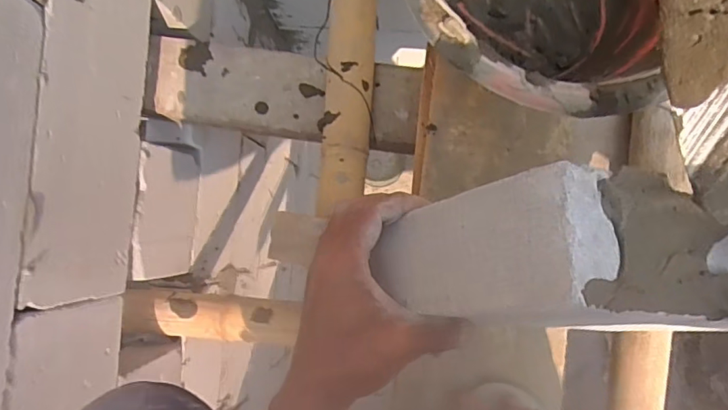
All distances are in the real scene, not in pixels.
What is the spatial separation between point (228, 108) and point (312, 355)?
1.586 feet

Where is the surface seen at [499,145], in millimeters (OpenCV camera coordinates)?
(147, -65, 570)

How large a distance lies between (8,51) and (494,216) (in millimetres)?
425

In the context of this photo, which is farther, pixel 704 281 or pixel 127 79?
pixel 127 79

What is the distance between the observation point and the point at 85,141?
0.560 metres

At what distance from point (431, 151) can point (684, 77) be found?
344mm

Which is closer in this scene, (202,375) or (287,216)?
(287,216)

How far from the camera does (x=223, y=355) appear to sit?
1.064m

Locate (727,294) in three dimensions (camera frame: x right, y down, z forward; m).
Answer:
(0.219, 0.054, 0.315)

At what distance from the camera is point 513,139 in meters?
0.568

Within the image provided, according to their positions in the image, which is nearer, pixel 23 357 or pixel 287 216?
pixel 23 357

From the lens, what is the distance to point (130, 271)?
0.680 m

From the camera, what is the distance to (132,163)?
2.174 ft

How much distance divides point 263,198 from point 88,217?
0.727 meters

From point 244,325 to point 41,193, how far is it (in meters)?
0.373

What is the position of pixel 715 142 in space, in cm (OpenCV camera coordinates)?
(17.3, -3.1, 25.9)

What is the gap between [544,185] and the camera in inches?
10.86

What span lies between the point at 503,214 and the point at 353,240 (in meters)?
0.110

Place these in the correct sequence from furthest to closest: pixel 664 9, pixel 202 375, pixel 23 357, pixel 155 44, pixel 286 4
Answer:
pixel 286 4
pixel 202 375
pixel 155 44
pixel 23 357
pixel 664 9

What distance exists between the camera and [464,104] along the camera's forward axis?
58.5cm

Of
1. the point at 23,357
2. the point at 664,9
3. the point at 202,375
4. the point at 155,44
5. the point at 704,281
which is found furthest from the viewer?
the point at 202,375

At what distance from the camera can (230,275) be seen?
1.044 m

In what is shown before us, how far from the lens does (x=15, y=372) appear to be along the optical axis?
0.479 m
